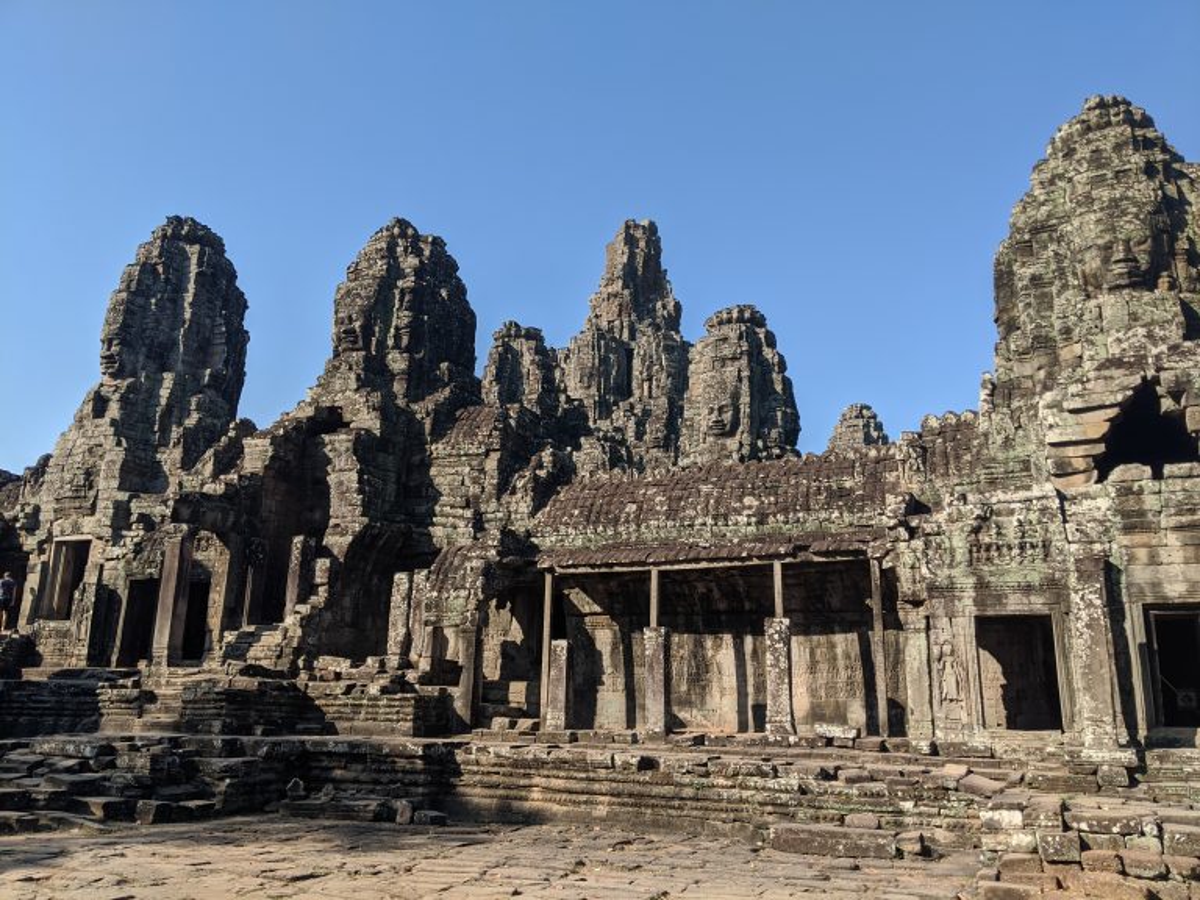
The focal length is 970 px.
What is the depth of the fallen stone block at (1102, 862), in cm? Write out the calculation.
Endpoints: (1081, 859), (1122, 863)
Actual span ≈ 31.2 cm
Span in the image = √((1122 − 1081)² + (863 − 859)²) = 41 px
Depth = focal length × actual span / span in the image = 970 × 31.2 / 41 = 738.1 cm
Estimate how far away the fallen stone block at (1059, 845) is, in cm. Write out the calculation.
Endpoints: (1037, 847), (1081, 847)
Actual span ≈ 33.9 cm
Span in the image = 1081 − 1037 = 44 px
Depth = focal length × actual span / span in the image = 970 × 33.9 / 44 = 747.3 cm
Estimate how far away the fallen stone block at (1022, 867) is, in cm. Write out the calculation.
Endpoints: (997, 869), (1041, 862)
Actual span ≈ 34.1 cm
Span in the image = √((1041 − 997)² + (869 − 862)²) = 45 px
Depth = focal length × actual span / span in the image = 970 × 34.1 / 45 = 735.0 cm
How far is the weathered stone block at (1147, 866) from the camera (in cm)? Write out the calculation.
Endpoints: (1123, 862), (1166, 868)
Actual span ≈ 32.1 cm
Span in the image = √((1166 − 1123)² + (868 − 862)²) = 43 px
Depth = focal length × actual span / span in the image = 970 × 32.1 / 43 = 724.1 cm
